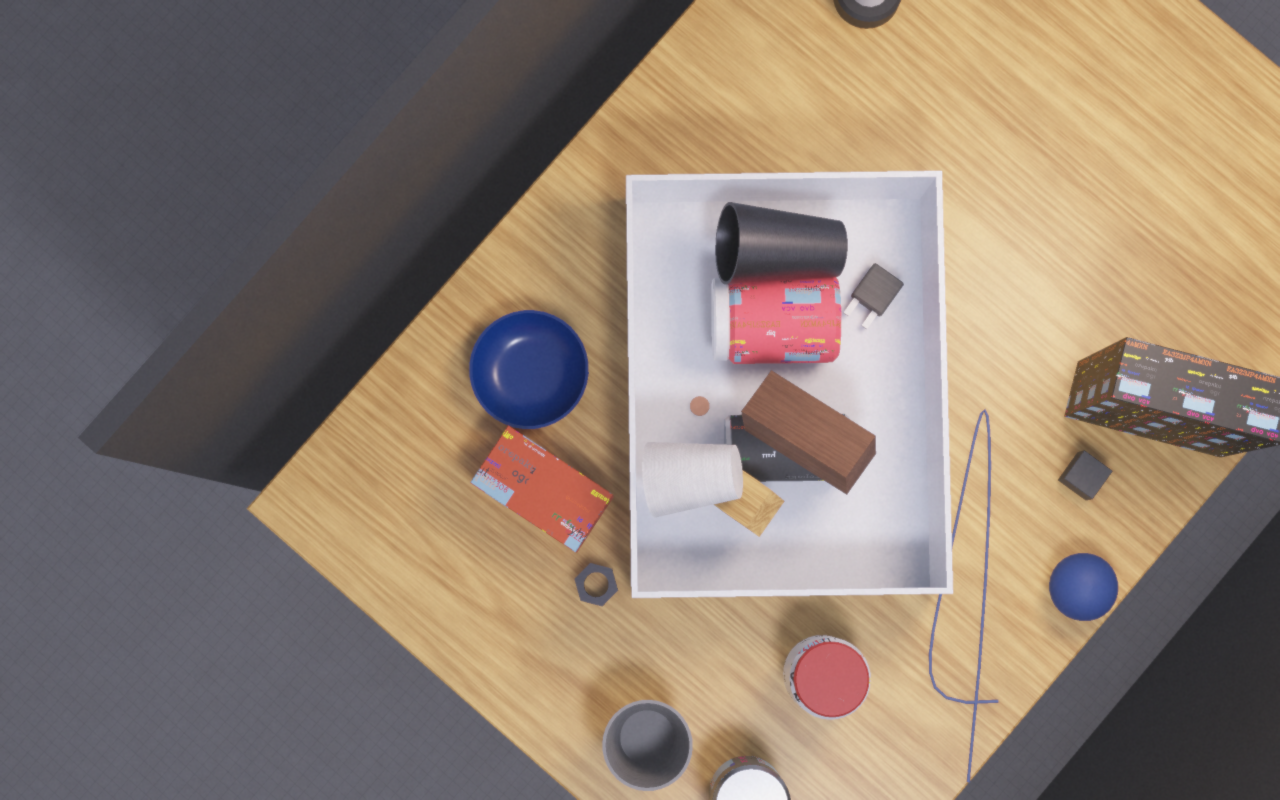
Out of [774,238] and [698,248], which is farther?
[698,248]

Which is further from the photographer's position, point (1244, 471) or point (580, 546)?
point (1244, 471)

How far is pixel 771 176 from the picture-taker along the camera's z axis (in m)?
1.98

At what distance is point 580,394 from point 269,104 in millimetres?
1132

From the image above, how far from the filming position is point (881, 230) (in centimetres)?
209.7

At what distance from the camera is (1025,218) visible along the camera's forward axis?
2.10 metres

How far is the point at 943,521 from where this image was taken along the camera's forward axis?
1968 millimetres

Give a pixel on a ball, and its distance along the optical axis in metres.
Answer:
[1083, 587], 2.003 metres

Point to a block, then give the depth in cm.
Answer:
[809,432], 195.2 cm

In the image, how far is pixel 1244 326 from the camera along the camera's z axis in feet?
6.86

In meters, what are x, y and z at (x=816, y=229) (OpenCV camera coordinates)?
(0.168, -0.162, 1.983)

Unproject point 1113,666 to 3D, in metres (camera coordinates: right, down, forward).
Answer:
(0.664, 0.374, 2.925)

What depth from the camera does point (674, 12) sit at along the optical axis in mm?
2444

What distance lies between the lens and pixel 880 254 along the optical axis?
2095mm

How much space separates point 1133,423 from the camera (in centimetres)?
199.8

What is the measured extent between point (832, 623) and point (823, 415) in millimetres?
235

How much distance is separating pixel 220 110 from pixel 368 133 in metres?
1.33

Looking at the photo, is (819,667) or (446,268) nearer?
(819,667)

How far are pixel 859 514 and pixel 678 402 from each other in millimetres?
212
